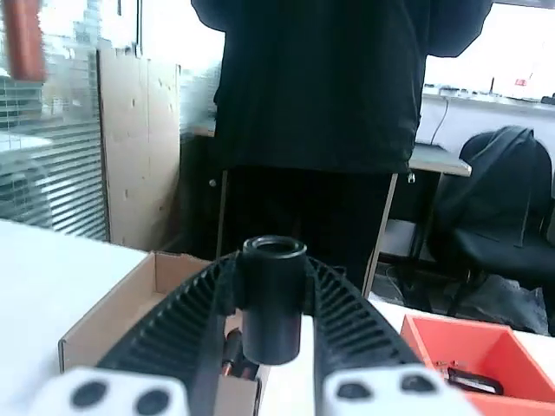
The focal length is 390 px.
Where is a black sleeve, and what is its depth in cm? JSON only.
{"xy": [274, 300], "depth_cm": 12.5}
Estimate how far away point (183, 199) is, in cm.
157.0
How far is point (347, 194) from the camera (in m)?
0.832
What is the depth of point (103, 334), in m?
0.337
